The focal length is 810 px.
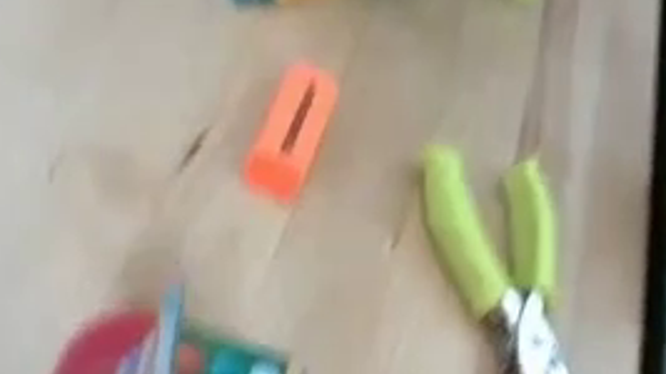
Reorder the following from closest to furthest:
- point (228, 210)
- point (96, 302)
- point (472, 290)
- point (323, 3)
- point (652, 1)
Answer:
1. point (96, 302)
2. point (228, 210)
3. point (472, 290)
4. point (323, 3)
5. point (652, 1)

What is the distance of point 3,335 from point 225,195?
9.4 cm

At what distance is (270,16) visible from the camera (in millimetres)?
359

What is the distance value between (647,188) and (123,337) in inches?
13.52

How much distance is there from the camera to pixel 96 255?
0.27 metres

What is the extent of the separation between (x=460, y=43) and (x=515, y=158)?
67 millimetres

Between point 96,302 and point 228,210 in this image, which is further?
point 228,210

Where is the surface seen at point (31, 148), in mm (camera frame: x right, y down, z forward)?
(-98, -12, 274)

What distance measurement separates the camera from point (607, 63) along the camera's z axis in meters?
0.49

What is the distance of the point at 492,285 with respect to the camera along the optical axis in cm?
32.4

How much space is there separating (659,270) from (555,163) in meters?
0.08

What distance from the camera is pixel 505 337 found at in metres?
0.33

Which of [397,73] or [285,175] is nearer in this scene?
[285,175]

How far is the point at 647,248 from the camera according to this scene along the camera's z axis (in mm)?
420

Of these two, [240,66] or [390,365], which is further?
[240,66]

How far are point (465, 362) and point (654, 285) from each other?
0.484ft

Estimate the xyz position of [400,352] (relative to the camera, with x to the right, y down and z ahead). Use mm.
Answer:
(26, 64, 306)

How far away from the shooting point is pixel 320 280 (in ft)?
1.00

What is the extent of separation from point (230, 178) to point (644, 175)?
25.8cm

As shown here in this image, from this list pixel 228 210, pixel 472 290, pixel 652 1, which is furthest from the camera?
pixel 652 1

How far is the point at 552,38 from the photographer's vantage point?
46.7cm

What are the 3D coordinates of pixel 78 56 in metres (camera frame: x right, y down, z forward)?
(-0.090, -0.046, 0.301)

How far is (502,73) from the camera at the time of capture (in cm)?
42.6
